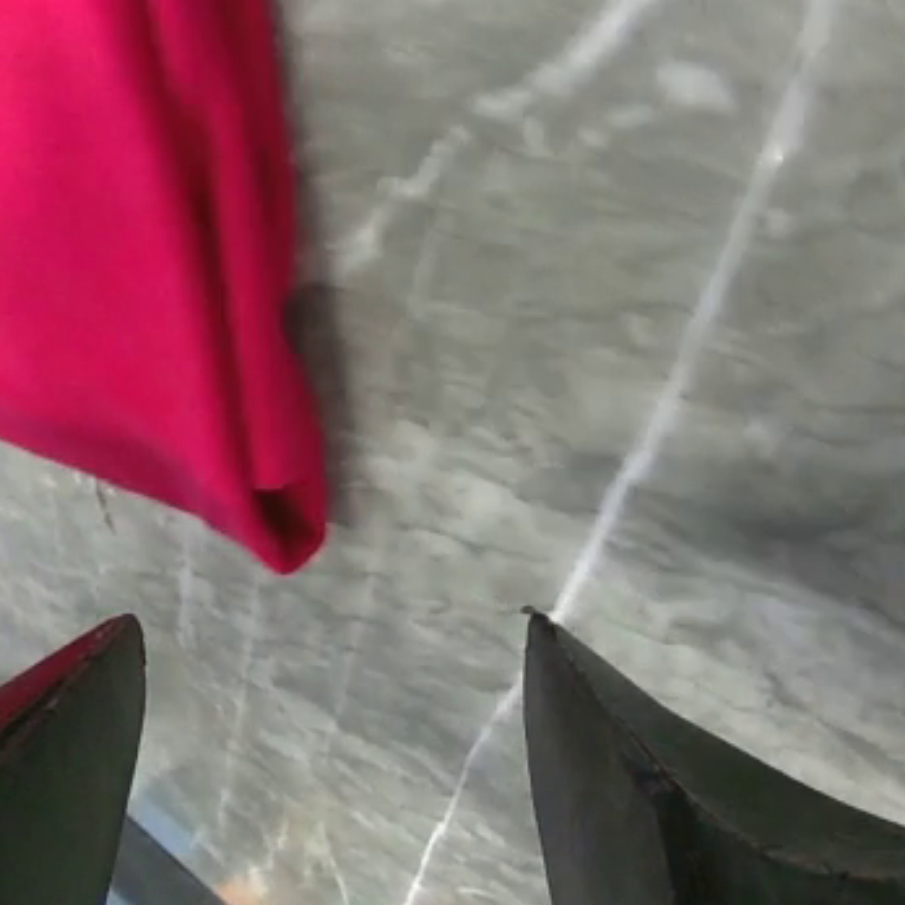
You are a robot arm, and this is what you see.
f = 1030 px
- How deep is the red cloth at (19, 92) relative to the fingertips, in the gripper's pointing direction? Reply in plain English.
- Looking down the gripper's axis, the fingertips are behind the red cloth at (19, 92) by 3.7 inches.
- Is the red cloth at (19, 92) to the gripper's left or to its right? Reply in plain English.
- For alignment with the red cloth at (19, 92), the direction of travel is left.
